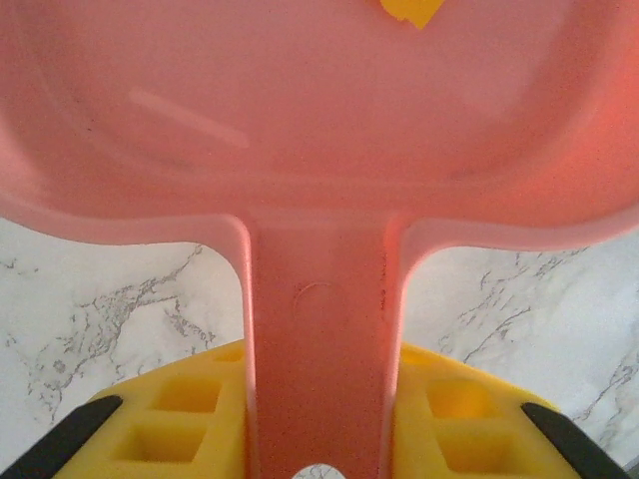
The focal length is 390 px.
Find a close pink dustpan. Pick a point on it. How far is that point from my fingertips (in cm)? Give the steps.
Where the fingertips would meet: at (322, 359), depth ≈ 9.5 cm
Close pink dustpan: at (326, 142), depth ≈ 9.0 cm
Forward = object depth - fingertip depth = 9.0 - 9.5 = -0.5 cm
Right of the fingertips ≈ 0.1 cm
Down from the fingertips ≈ -5.2 cm
Distance = √(forward² + right² + down²) = √((-0.5)² + 0.1² + (-5.2)²) = 5.2 cm
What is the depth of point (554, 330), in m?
0.14
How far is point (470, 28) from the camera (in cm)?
8.5
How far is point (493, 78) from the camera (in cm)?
8.8
